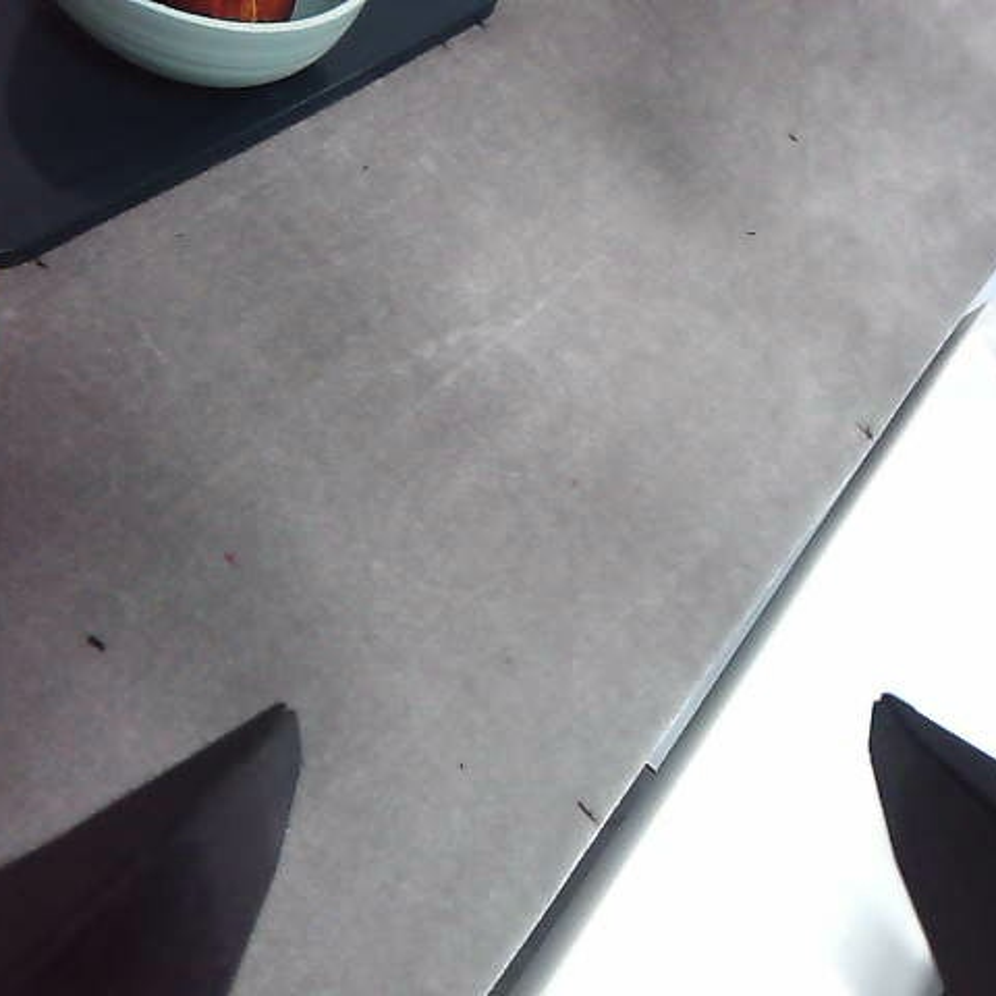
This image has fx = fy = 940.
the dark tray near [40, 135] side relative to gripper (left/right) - left
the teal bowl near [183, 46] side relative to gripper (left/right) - left
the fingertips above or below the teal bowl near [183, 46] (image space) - below
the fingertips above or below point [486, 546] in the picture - below
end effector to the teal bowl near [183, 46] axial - 219 mm
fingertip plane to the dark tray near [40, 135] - 223 mm
